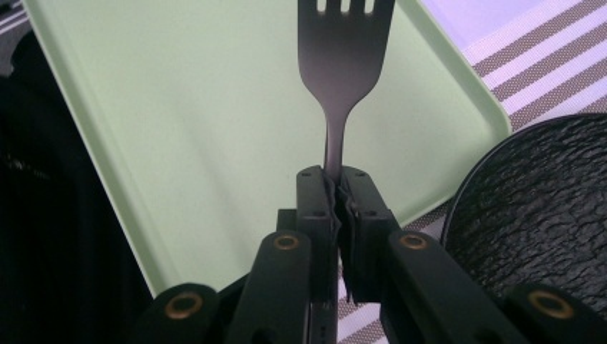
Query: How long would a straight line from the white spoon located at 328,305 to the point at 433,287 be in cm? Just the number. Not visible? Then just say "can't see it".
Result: can't see it
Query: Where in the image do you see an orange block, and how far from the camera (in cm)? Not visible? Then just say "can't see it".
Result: can't see it
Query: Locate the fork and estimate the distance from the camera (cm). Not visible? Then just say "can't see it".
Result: 344,65, 9.4 centimetres
